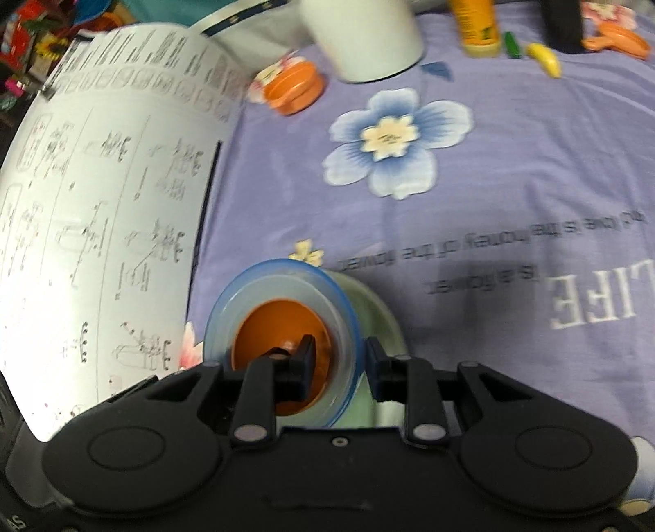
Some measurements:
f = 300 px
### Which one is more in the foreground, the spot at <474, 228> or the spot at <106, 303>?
Closer: the spot at <474, 228>

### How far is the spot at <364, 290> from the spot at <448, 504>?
It's about 19.4 centimeters.

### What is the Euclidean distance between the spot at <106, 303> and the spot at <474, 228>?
I get 42.8 centimeters.

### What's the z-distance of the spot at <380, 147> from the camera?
Depth: 30.7 centimeters.

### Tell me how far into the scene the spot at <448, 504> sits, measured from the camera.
The spot at <448, 504> sits about 3.6 centimeters away.

